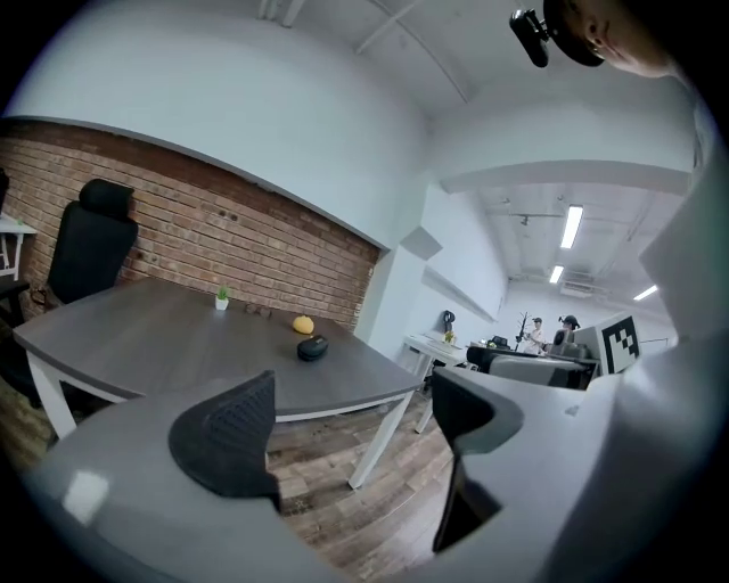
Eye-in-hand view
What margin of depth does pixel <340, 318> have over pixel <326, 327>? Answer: Estimated 0.30m.
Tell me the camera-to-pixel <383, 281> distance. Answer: 1.32m.
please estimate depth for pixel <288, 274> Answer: 1.03m from the camera.
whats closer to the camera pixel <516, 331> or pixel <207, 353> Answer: Pixel <207, 353>.
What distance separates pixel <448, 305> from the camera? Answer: It's 2.42m away.
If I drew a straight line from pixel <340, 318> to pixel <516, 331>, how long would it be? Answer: ~5.95m
